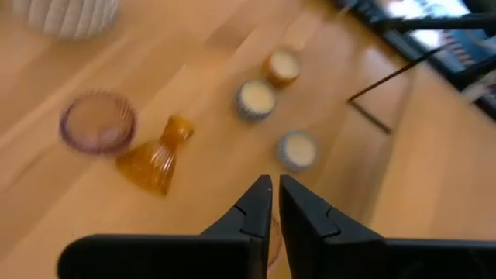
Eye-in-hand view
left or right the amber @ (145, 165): Left
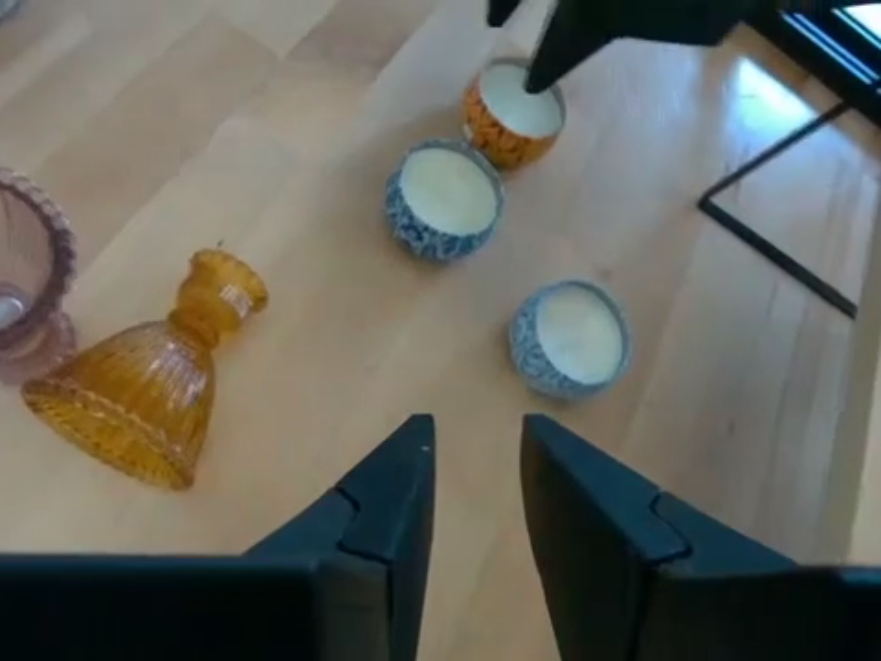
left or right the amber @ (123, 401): Left
